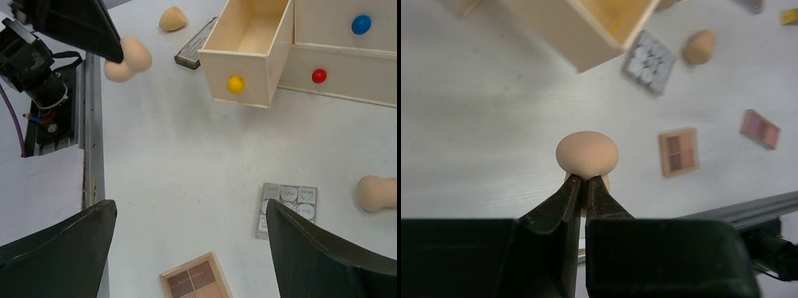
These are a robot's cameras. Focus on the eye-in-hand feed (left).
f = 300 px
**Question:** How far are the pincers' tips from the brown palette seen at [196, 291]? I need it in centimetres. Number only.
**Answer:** 21.4

